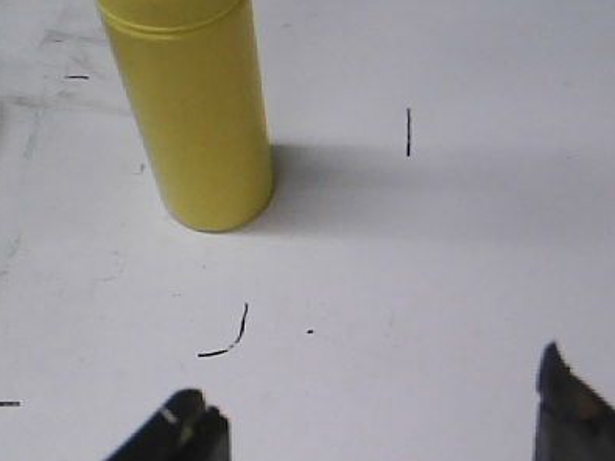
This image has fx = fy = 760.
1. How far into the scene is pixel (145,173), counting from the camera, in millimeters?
Close to 446 millimeters.
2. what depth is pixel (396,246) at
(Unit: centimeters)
Estimated at 41.3 centimeters.
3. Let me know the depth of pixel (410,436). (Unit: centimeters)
It's 35.4 centimeters away.
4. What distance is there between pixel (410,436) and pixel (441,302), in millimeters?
roughly 73 millimeters
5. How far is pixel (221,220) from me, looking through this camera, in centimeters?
Somewhere near 41.2 centimeters.
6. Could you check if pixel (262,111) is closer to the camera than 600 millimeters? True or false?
true
